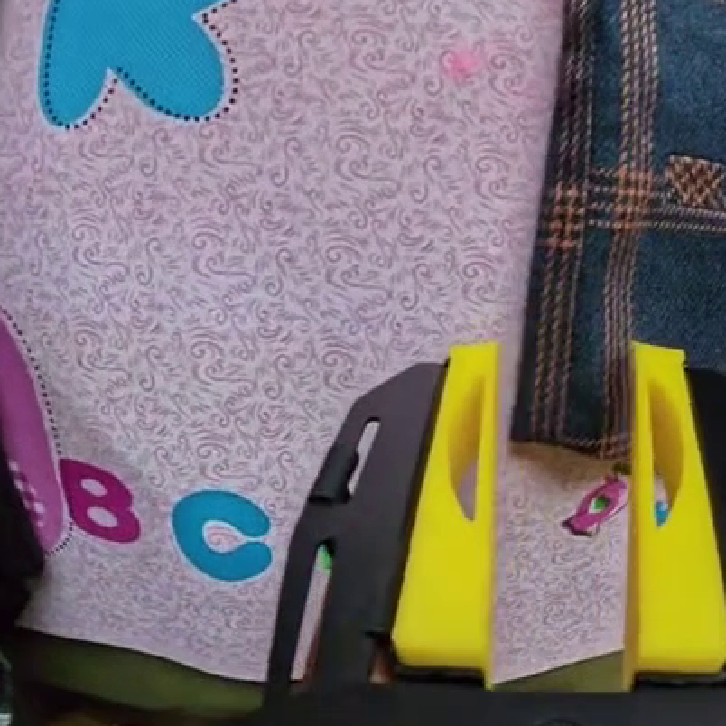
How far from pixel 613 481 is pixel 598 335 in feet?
0.213

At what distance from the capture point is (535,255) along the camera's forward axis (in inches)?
6.11

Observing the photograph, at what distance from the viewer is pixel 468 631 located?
6.4 centimetres

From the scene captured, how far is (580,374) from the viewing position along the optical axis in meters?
0.154

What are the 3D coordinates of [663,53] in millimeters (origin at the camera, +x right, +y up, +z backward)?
(89, 103, -125)

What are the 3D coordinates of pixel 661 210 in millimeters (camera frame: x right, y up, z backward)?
(96, 52, -143)

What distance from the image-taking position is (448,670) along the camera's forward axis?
0.062 meters

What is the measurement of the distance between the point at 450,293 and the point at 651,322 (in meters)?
0.071

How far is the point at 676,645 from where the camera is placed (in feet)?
0.172

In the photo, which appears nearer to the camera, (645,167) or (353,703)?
(353,703)

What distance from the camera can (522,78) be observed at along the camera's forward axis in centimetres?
14.3

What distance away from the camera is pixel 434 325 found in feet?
0.548

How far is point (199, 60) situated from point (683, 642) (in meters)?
0.191

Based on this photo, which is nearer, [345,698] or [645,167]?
[345,698]

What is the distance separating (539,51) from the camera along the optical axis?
14.0 centimetres

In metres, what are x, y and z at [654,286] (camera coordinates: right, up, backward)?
(0.098, 0.027, -0.152)

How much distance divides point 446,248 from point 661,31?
0.103 m

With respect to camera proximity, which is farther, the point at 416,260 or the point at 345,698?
the point at 416,260

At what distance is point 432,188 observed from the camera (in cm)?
15.6

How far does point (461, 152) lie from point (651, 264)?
75 millimetres

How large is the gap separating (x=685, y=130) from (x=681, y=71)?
0.068 ft
